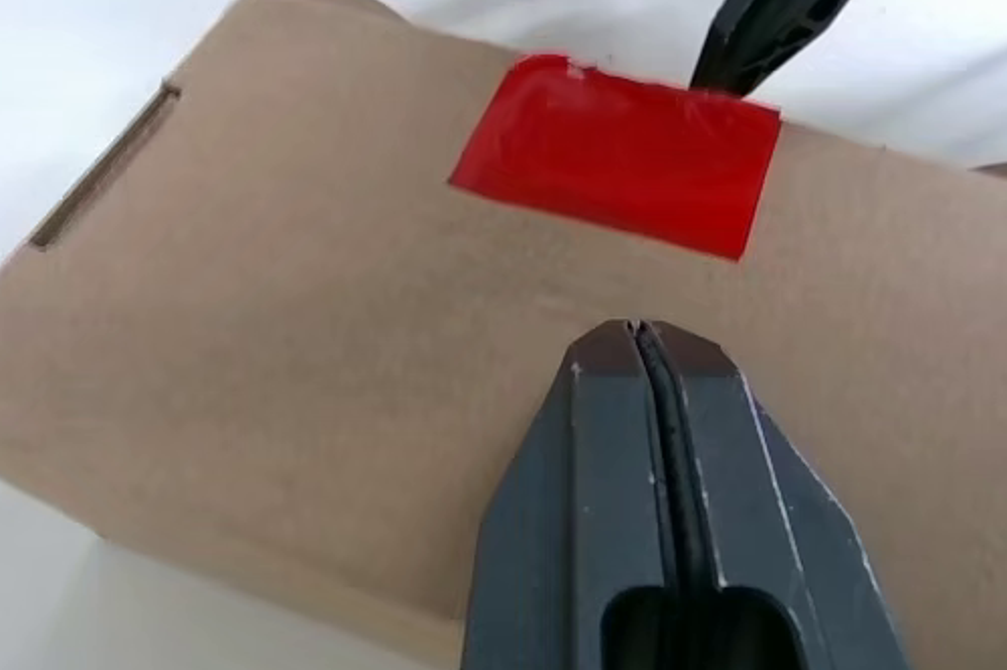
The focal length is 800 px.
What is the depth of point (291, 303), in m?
0.109
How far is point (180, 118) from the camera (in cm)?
12.7
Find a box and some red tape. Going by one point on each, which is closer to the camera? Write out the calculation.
Box: pixel (267, 356), depth ≈ 10.4 cm
Red tape: pixel (586, 144), depth ≈ 12.8 cm
Depths: 10.4 < 12.8
Answer: box
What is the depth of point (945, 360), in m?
0.107
